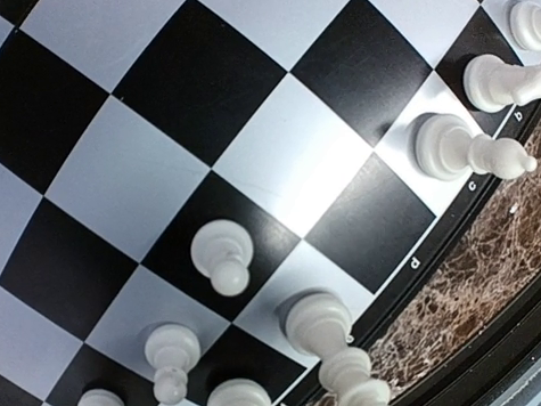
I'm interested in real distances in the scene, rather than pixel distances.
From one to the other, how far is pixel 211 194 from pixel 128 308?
4.0cm

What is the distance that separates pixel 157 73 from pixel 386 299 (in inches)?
3.68

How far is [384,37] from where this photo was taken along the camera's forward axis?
9.9 cm

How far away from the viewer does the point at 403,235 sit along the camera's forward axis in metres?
0.113

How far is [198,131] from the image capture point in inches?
3.71

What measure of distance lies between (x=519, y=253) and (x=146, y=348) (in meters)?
0.155

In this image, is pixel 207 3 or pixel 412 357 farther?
pixel 412 357

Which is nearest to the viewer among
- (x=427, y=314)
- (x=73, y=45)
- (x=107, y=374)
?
(x=73, y=45)

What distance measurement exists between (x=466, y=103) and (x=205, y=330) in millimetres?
104

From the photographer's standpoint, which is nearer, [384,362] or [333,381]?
[333,381]

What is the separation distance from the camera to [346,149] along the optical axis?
10.4cm

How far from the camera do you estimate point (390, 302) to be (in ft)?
0.390

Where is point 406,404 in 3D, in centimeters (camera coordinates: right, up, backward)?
(6.3, -9.0, -15.5)

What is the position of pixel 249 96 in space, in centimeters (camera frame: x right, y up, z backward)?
(-0.5, 2.6, -9.5)

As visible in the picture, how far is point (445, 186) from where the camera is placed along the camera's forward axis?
0.113 metres

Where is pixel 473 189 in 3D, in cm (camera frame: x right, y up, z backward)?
(6.6, 0.5, -11.6)

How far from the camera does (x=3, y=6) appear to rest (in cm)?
7.5

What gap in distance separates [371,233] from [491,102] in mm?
54

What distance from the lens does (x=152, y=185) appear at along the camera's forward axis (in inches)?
3.72

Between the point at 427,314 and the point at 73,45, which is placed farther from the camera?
the point at 427,314

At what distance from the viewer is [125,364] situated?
0.342ft

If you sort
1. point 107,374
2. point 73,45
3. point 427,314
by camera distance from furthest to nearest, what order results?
point 427,314 → point 107,374 → point 73,45

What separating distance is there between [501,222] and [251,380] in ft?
0.381
